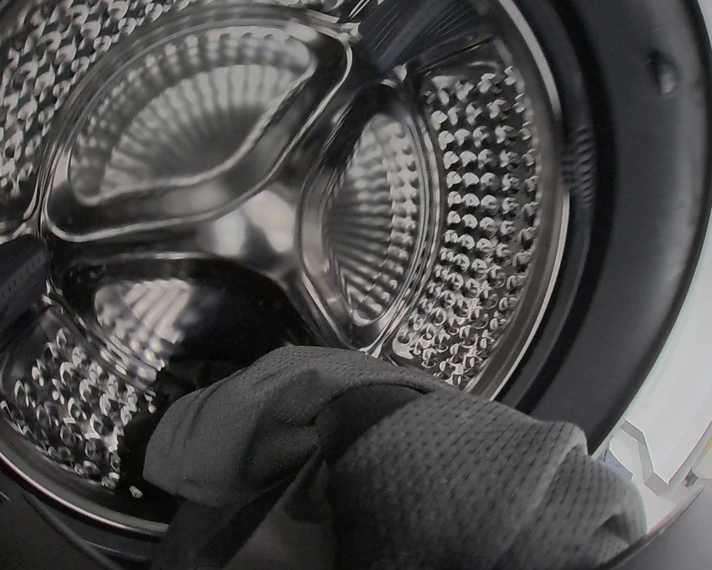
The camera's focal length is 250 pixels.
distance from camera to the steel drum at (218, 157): 206 mm.
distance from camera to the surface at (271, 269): 264 mm.
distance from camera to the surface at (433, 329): 337 mm.
